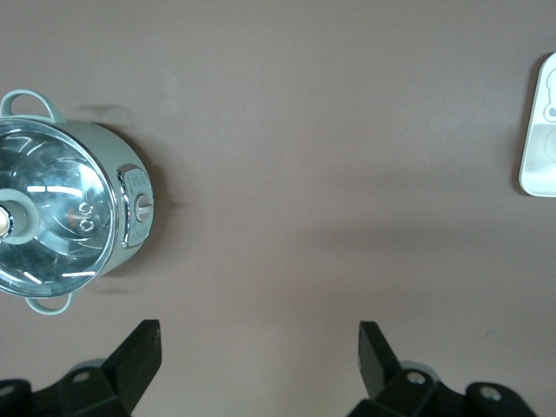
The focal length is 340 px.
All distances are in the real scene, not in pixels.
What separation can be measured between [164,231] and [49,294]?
18.6 cm

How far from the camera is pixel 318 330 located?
60.4 cm

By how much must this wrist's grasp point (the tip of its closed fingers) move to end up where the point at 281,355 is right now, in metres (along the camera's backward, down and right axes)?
(-0.452, 0.201, 0.011)

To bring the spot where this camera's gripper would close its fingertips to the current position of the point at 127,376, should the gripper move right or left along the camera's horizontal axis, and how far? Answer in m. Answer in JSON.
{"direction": "left", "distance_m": 0.044}

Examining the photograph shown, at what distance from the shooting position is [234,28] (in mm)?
513

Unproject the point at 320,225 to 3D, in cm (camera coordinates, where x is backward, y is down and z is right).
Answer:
(-56.8, 2.2, 6.6)

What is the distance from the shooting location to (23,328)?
0.623 m

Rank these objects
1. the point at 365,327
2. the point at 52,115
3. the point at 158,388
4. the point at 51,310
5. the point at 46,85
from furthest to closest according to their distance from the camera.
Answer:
the point at 158,388 > the point at 46,85 > the point at 51,310 > the point at 52,115 > the point at 365,327

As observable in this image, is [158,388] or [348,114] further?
[158,388]

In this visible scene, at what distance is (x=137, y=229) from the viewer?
48.3cm

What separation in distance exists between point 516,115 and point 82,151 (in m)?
0.633

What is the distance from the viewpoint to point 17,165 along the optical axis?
47.7 cm

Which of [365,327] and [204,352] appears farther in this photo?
[204,352]

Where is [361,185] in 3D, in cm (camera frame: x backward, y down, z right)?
(-55.3, -4.4, 13.3)

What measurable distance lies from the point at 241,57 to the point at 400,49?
9.58 inches

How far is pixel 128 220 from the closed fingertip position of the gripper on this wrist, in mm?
358

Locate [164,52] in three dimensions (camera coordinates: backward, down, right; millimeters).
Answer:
(-523, -250, -182)

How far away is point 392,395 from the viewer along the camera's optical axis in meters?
0.096

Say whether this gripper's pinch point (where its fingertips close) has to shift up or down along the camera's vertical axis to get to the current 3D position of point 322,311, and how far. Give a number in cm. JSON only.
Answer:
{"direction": "down", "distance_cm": 11.4}

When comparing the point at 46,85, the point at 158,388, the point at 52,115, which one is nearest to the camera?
the point at 52,115

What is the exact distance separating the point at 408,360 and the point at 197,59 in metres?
0.631

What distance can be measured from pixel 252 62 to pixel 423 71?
265mm

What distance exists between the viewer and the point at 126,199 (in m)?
0.451

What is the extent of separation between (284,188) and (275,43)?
0.739 feet

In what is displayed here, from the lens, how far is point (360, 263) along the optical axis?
0.578 meters

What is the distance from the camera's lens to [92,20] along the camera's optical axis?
20.39 inches

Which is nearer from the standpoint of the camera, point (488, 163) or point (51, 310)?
point (51, 310)
